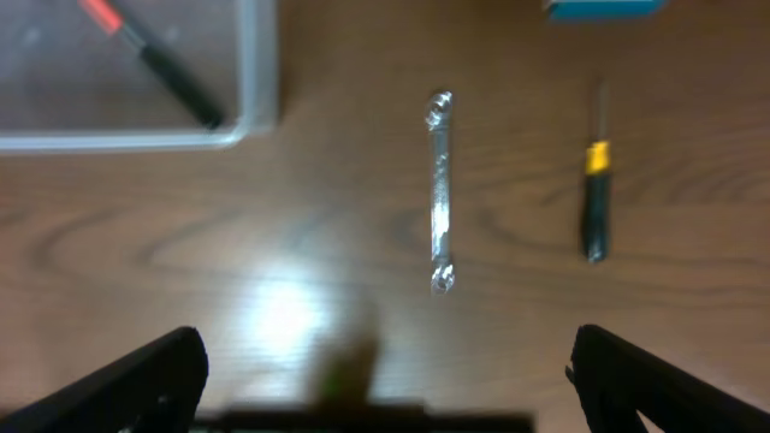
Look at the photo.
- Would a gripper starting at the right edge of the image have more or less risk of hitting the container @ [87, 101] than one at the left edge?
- Less
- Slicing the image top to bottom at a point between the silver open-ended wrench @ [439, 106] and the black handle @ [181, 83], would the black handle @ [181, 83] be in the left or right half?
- Left
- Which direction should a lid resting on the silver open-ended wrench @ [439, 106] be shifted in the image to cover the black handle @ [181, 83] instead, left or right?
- Left
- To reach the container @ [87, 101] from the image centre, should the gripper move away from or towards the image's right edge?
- Away from
